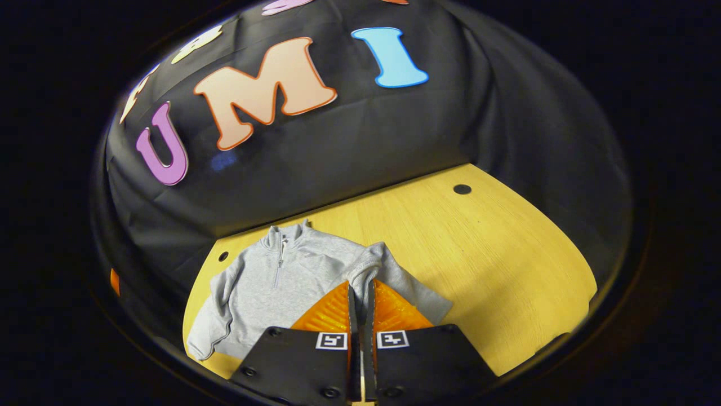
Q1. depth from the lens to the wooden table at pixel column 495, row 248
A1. Approximately 291 mm.

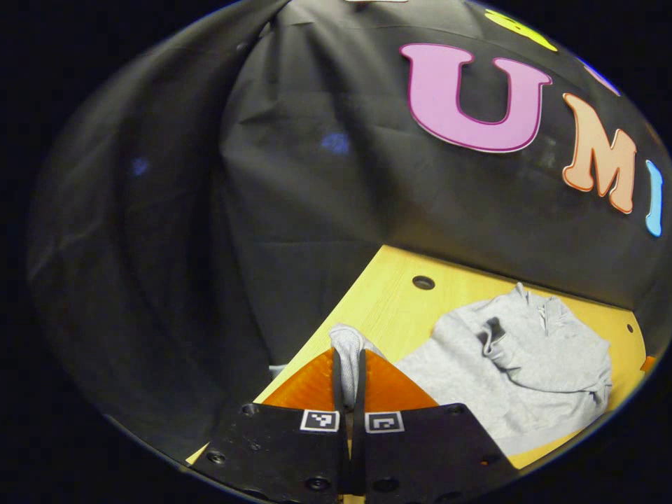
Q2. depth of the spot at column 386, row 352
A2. Approximately 304 mm.

